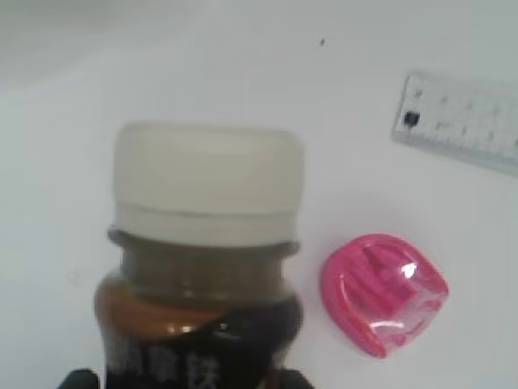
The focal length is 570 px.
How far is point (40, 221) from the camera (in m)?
0.221
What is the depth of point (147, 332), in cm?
9.4
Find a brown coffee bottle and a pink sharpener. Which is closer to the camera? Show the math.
Brown coffee bottle: at (203, 339), depth ~ 9.1 cm
Pink sharpener: at (384, 293), depth ~ 20.5 cm
Comparison: 9.1 < 20.5
Closer to the camera: brown coffee bottle
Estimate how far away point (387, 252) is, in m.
0.205
